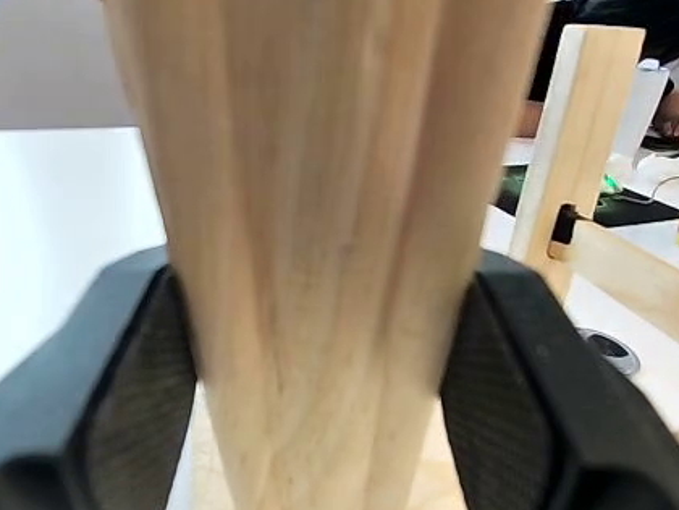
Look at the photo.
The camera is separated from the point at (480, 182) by 6 centimetres.
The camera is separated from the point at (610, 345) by 40 centimetres.
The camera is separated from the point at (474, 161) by 6 centimetres.
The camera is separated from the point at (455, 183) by 6 centimetres.
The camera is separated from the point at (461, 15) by 5 centimetres.
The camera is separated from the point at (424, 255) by 7 centimetres.
